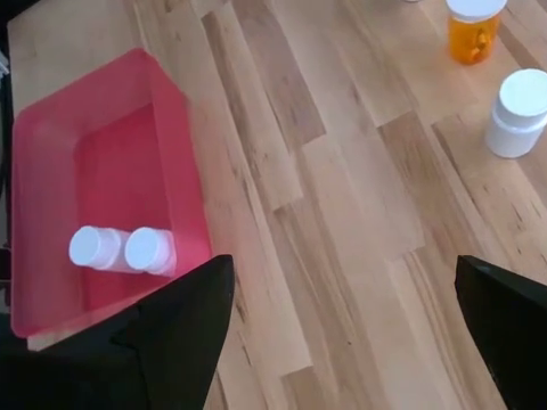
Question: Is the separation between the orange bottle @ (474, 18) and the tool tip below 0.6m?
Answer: yes

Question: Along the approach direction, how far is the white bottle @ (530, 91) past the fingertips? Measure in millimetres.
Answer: about 159mm

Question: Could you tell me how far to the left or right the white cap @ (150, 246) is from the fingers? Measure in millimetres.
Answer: 147mm to the left

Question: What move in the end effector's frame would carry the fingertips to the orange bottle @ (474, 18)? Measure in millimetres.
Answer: 110mm to the right, 90mm up, 214mm forward

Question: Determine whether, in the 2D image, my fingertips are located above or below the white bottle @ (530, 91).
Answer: below

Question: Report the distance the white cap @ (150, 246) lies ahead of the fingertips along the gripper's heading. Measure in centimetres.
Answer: about 18cm

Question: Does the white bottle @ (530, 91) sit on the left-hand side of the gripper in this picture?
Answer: no

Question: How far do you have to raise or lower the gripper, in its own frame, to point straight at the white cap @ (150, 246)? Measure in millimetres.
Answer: 84mm down

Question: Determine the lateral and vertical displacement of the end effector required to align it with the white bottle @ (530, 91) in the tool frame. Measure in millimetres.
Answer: 132mm to the right, 41mm up

